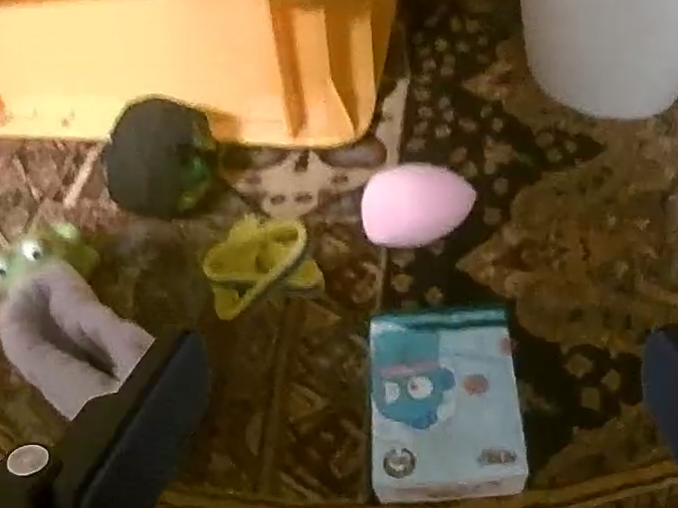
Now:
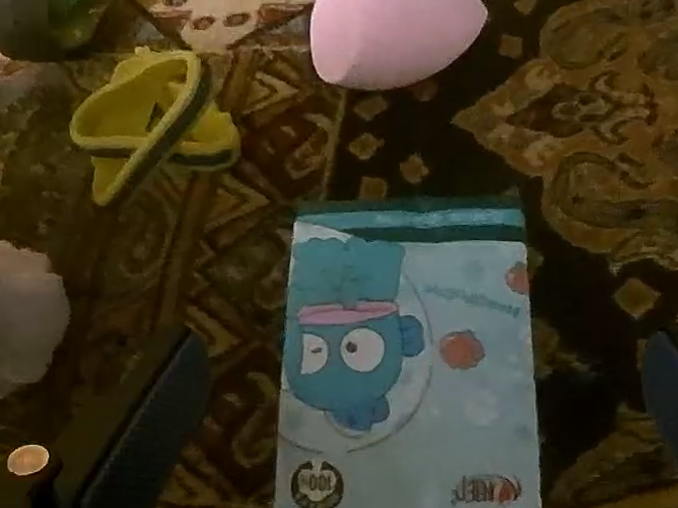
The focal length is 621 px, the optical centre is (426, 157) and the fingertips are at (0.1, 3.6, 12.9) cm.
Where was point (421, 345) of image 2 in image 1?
[453, 383]
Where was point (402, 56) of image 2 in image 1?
[423, 225]
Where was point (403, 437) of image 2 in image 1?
[447, 431]
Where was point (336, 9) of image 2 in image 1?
[379, 196]
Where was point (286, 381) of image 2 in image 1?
[376, 408]
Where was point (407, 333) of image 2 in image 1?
[445, 377]
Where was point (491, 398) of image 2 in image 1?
[496, 410]
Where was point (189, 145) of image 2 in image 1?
[291, 281]
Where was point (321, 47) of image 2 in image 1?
[370, 220]
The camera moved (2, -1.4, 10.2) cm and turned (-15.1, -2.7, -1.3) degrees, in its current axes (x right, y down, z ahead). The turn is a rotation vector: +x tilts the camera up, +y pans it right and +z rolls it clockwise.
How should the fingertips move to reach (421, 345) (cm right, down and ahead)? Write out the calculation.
Same point in image 1: (453, 383)
Lens distortion: too large to triangulate
Depth: about 11.9 cm
Right of the camera = (x - centre x) * depth / focal length = (421 - 426) * 11.9 / 621 = -0.1 cm
Down from the camera = (y - centre y) * depth / focal length = (345 - 157) * 11.9 / 621 = 3.6 cm
Offset = (right, down, depth) - fingertips = (-0.1, 3.6, 11.9) - (0.1, 3.6, 12.9) = (-0.2, 0.0, -1.0) cm
Is that point where the fingertips would close? yes
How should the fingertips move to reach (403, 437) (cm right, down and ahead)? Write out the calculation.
Same point in image 1: (447, 431)
Lens distortion: large, but it has little effect on this depth
Without the rotation = (447, 431) rotated by (15.1, 2.7, 1.3) degrees = (470, 253)
Parallax in y = 253 - 437 = -184 px
Pixels from centre = 253 - 157 = 96 px
Depth = (focal length * move down - pixels from centre * move ahead) / parallax = (621 * (-1.4) - 96 * 10.2) / (-184) = (-869.4 - 979.2) / (-184) = -1848.6 / (-184) = 10.0 cm
Right of the camera: about -0.4 cm
Down from the camera: about 4.9 cm
Offset = (right, down, depth) - fingertips = (-0.4, 4.9, 10.0) - (0.1, 3.6, 12.9) = (-0.5, 1.3, -2.9) cm
Is that point where the fingertips would close? maybe
